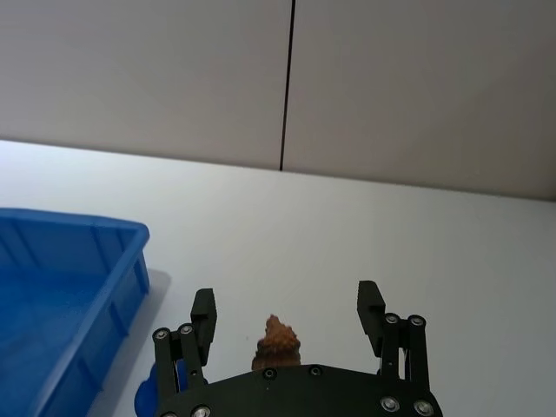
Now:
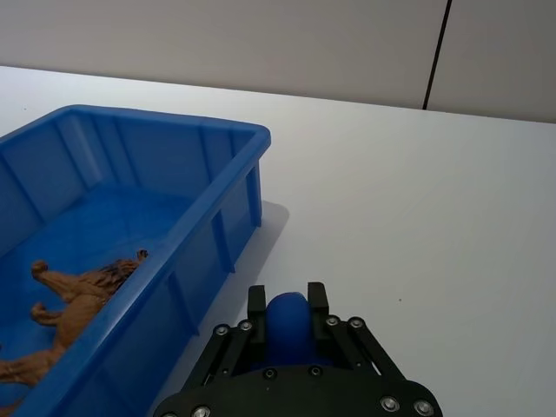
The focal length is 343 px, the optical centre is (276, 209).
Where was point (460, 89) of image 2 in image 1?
[303, 156]
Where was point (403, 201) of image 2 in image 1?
[256, 257]
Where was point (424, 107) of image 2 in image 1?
[280, 167]
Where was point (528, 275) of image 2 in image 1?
[328, 306]
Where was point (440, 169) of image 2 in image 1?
[285, 227]
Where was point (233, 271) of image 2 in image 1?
[127, 334]
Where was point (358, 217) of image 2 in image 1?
[223, 275]
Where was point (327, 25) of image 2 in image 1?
[198, 108]
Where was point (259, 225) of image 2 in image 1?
[147, 292]
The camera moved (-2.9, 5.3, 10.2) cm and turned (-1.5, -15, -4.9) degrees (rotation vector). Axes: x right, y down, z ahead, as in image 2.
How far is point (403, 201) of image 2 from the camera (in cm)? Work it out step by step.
Same point in image 1: (256, 257)
Lens distortion: small
Corrected for the turn = (256, 257) rotated by (1.5, 15, 4.9) degrees = (343, 251)
Shift in x = 343 − 403 = -60 px
Pixels from centre = 343 − 276 = 67 px
Depth = (focal length × move right − pixels from centre × move ahead) ÷ shift = (343 × (-2.9) − 67 × 10.2) ÷ (-60) = (-994.7 − 683.4) ÷ (-60) = -1678.1 ÷ (-60) = 28.0 cm
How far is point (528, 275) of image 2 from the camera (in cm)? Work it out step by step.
Same point in image 1: (328, 306)
Lens distortion: small
Corrected for the turn = (328, 306) rotated by (1.5, 15, 4.9) degrees = (416, 312)
Shift in x = 416 − 528 = -112 px
Pixels from centre = 416 − 276 = 140 px
Depth = (focal length × move right − pixels from centre × move ahead) ÷ shift = (343 × (-2.9) − 140 × 10.2) ÷ (-112) = (-994.7 − 1428) ÷ (-112) = -2422.7 ÷ (-112) = 21.6 cm
